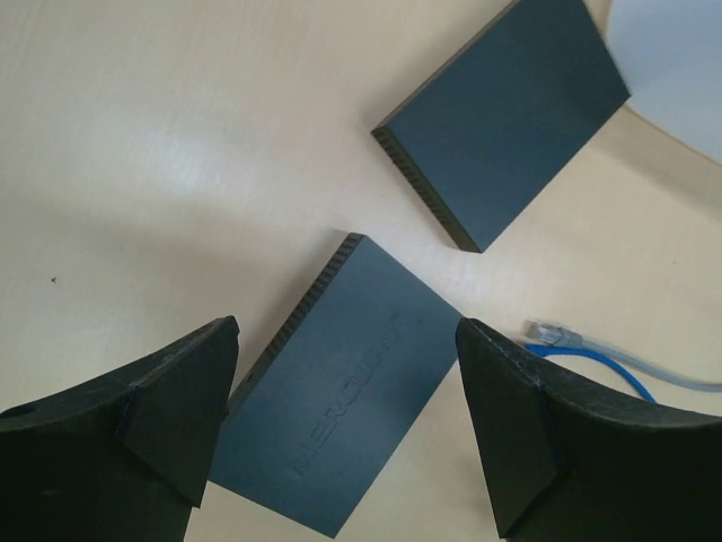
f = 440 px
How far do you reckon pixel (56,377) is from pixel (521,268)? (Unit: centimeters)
29.2 centimeters.
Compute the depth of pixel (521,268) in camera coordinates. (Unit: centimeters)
31.6 centimeters.
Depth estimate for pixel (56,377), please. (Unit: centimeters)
22.5 centimeters.
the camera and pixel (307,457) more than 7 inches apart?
Yes.
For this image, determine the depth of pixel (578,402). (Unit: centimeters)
7.5 centimeters.
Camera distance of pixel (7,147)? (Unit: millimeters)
204 millimeters.
